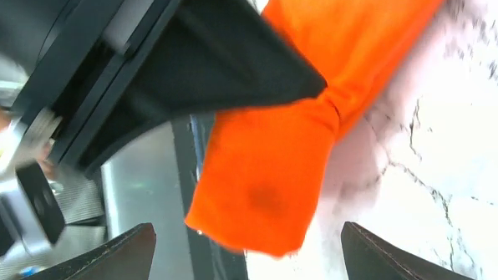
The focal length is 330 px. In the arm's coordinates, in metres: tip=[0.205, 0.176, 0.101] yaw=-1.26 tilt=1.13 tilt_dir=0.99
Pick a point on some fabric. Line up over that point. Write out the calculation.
Fabric: pixel (256, 194)
Where the gripper would land: (291, 224)
Error right in the image ≈ -0.015 m
Error up in the image ≈ 0.015 m
Image right, in the arm's axes = (cos(yaw), sin(yaw)) = (cos(-1.26), sin(-1.26)) = (0.306, -0.952)
Image up, in the arm's axes = (-sin(yaw), cos(yaw)) = (0.952, 0.306)
Move = error right * image right + error up * image up = -0.015 * (0.306, -0.952) + 0.015 * (0.952, 0.306) = (0.010, 0.019) m
Goal = tip + move = (0.205, 0.176) + (0.010, 0.019) = (0.215, 0.195) m
Distance to move = sqrt(0.010^2 + 0.019^2) = 0.021 m
Already lined up (within 0.02 m)? 0.021 >= 0.02, so no
